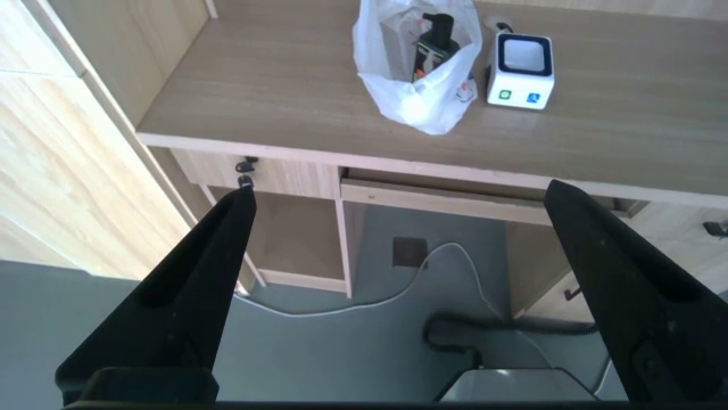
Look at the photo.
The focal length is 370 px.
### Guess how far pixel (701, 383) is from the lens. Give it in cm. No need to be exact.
7cm

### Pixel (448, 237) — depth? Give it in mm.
1228mm

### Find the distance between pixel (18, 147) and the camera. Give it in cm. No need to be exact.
61cm

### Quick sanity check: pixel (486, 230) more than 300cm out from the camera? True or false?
False

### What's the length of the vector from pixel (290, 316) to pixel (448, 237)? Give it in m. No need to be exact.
0.54m

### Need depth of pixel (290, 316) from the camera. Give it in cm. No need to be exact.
109cm

